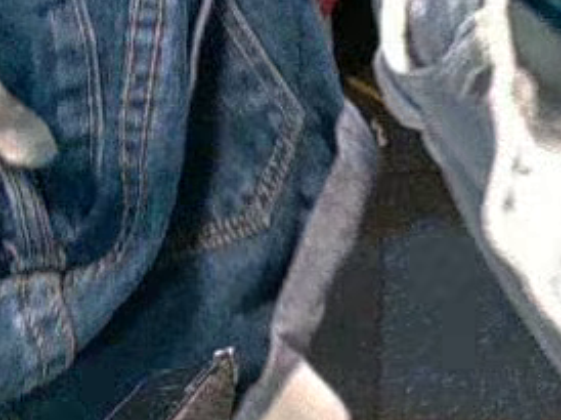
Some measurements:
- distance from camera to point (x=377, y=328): 87 centimeters.
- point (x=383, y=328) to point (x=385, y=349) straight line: 2 centimeters.
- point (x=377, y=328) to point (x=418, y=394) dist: 8 centimeters.
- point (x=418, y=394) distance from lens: 84 centimeters.
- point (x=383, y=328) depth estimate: 87 centimeters.
